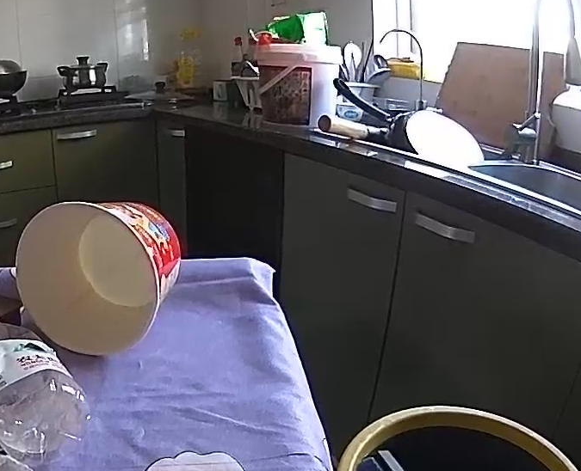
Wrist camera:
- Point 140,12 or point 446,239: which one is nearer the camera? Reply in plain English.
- It's point 446,239.
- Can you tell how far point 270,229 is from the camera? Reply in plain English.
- Somewhere near 1.38 m.
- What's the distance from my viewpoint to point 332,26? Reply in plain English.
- It's about 1.86 m away.
